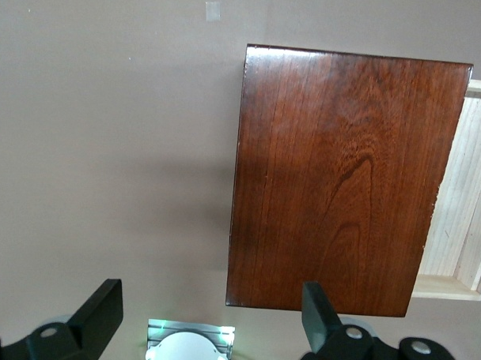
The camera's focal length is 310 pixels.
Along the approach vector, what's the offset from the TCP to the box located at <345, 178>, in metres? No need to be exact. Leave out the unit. 0.22
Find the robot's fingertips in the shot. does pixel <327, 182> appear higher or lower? higher
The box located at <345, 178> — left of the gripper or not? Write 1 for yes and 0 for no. 0
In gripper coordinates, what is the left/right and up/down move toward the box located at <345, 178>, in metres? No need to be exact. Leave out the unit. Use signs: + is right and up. (0.15, 0.04)
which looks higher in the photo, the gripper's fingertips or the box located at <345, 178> the box located at <345, 178>
